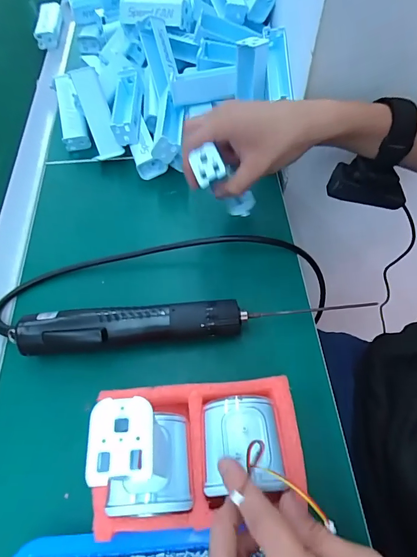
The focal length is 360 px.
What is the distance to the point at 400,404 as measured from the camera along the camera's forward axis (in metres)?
0.346

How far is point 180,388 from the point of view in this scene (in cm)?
27.9

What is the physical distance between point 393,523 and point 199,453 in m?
0.187

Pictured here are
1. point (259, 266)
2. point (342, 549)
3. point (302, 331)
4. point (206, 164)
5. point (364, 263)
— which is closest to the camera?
point (342, 549)

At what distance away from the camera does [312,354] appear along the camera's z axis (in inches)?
13.20

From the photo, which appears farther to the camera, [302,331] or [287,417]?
[302,331]

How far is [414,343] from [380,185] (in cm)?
17.8

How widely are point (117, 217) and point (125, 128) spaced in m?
0.109

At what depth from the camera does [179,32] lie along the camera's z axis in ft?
1.593

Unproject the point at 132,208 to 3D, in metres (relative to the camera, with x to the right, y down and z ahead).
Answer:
(-0.098, -0.090, 0.464)

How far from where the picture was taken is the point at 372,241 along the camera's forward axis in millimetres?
553

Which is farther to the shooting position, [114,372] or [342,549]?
[114,372]

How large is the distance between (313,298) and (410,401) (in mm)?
147

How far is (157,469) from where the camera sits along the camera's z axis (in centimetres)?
22.6

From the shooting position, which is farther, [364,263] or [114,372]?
[364,263]

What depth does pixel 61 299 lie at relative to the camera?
1.233 feet

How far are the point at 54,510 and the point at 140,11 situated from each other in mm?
586

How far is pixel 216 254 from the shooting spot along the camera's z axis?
15.35 inches

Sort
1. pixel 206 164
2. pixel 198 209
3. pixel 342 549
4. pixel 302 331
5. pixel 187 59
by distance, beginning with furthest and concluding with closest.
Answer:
1. pixel 187 59
2. pixel 198 209
3. pixel 302 331
4. pixel 206 164
5. pixel 342 549

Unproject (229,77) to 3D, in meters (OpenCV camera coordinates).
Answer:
(0.025, -0.238, 0.429)

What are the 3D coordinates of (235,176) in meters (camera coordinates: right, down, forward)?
(0.023, -0.090, 0.317)

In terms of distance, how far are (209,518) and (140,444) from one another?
12.9cm

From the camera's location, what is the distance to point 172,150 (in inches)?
16.32
